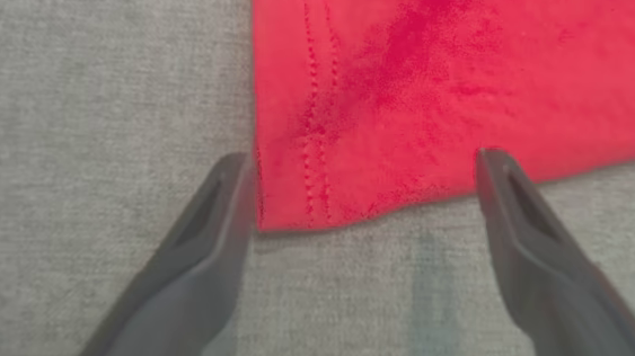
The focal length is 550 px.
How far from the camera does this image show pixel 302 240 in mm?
129

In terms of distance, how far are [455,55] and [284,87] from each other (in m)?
0.048

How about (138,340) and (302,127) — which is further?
(302,127)

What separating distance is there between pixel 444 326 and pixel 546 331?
0.055 metres

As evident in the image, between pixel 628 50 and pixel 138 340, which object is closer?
pixel 138 340

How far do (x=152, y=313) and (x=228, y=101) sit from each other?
0.230ft

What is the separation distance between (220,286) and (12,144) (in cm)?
7.1

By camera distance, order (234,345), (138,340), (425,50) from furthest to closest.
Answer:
1. (425,50)
2. (234,345)
3. (138,340)

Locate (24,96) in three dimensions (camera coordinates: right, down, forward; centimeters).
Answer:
(-6.7, -1.9, 13.2)

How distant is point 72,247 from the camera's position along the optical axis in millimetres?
125

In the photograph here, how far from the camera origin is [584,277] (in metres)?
0.073

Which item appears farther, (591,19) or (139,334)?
(591,19)

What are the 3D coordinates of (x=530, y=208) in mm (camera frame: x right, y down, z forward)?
(34, 5, 87)

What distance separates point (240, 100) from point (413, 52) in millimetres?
47

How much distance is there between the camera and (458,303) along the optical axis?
0.129 m

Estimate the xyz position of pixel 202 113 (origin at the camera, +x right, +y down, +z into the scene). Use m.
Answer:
(-0.027, -0.015, 0.134)

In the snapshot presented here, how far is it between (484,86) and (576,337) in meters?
0.089

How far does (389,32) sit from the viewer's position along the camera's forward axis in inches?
5.53

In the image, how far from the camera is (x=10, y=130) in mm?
129

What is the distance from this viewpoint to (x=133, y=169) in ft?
0.425

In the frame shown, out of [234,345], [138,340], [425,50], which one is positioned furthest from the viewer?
[425,50]

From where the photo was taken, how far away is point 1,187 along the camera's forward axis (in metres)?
0.126

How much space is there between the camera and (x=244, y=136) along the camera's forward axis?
0.439 feet
